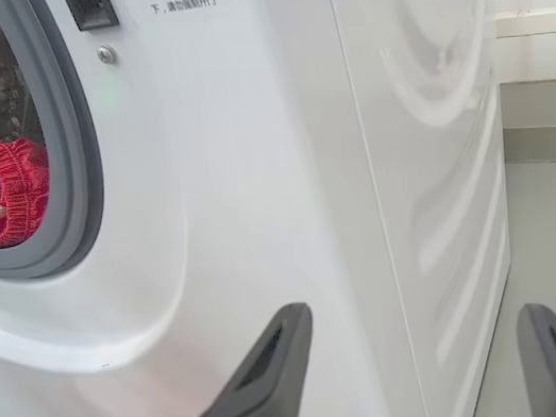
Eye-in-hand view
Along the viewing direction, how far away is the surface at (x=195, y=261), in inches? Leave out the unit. 11.2
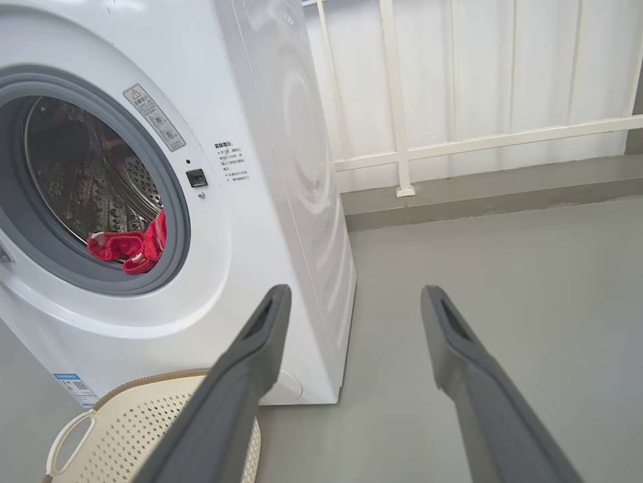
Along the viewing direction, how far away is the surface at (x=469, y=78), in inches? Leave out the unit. 40.7
